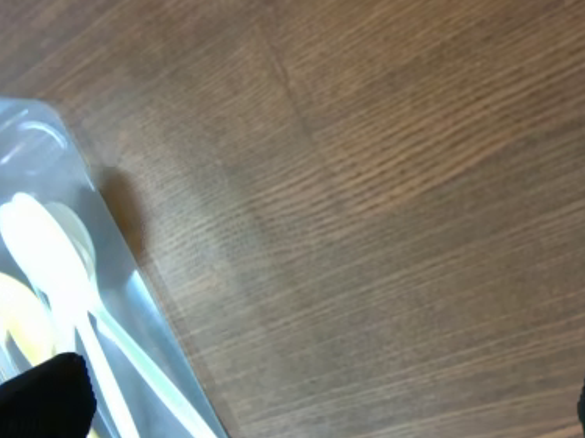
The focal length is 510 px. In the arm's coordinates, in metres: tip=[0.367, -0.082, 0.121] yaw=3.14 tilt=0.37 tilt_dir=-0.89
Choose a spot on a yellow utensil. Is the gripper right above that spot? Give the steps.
Yellow utensil: at (19, 307)
Spot straight below the gripper: (409, 232)
Offset right in the image ≈ -0.204 m
Offset up in the image ≈ -0.050 m
Image right, in the arm's axes = (cos(yaw), sin(yaw)) = (cos(3.14), sin(3.14)) = (-1.000, 0.002)
Image up, in the arm's axes = (-sin(yaw), cos(yaw)) = (-0.002, -1.000)
Move = offset right * image right + offset up * image up = -0.204 * (-1.000, 0.002) + (-0.050) * (-0.002, -1.000) = (0.204, 0.050) m
New position = tip + move = (0.367, -0.082) + (0.204, 0.050) = (0.571, -0.032) m
Length of the move = sqrt(0.204^2 + 0.050^2) = 0.210 m
Lined up (within 0.02 m)? 0.210 >= 0.02, so no
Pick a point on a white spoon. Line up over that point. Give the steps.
White spoon: at (47, 257)
Spot straight below the gripper: (409, 232)
Offset right in the image ≈ -0.176 m
Offset up in the image ≈ -0.019 m
Image right, in the arm's axes = (cos(yaw), sin(yaw)) = (cos(3.14), sin(3.14)) = (-1.000, 0.002)
Image up, in the arm's axes = (-sin(yaw), cos(yaw)) = (-0.002, -1.000)
Move = offset right * image right + offset up * image up = -0.176 * (-1.000, 0.002) + (-0.019) * (-0.002, -1.000) = (0.176, 0.019) m
New position = tip + move = (0.367, -0.082) + (0.176, 0.019) = (0.543, -0.063) m
Length of the move = sqrt(0.176^2 + 0.019^2) = 0.177 m
Lined up to begin with (within 0.02 m)? 0.177 >= 0.02, so no
